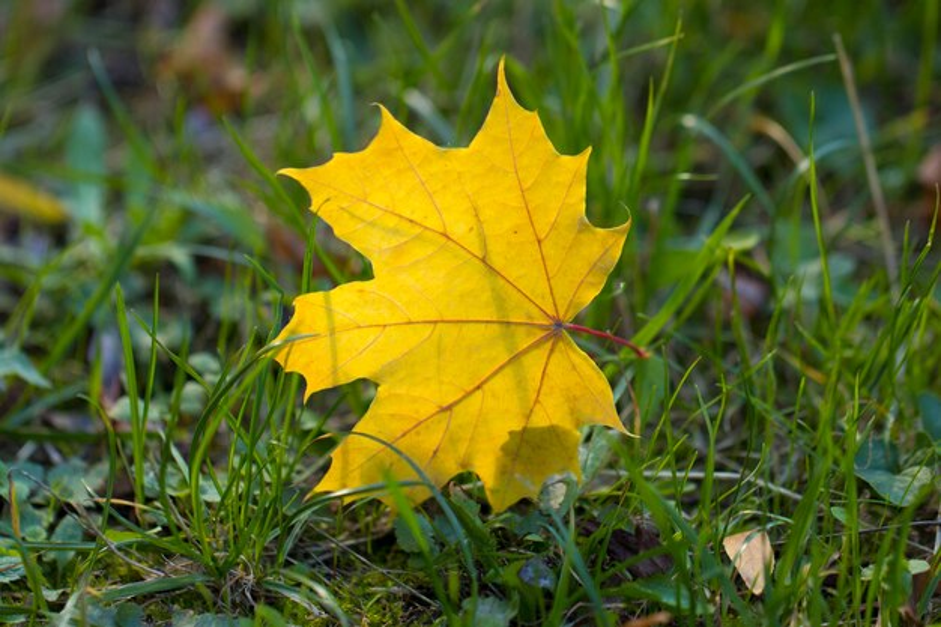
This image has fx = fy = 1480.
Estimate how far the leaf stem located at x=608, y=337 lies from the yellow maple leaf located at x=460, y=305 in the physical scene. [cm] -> 4.3 centimetres
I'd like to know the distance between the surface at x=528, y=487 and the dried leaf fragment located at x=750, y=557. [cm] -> 6.5 centimetres
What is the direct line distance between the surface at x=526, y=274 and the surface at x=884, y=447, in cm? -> 12.5 centimetres
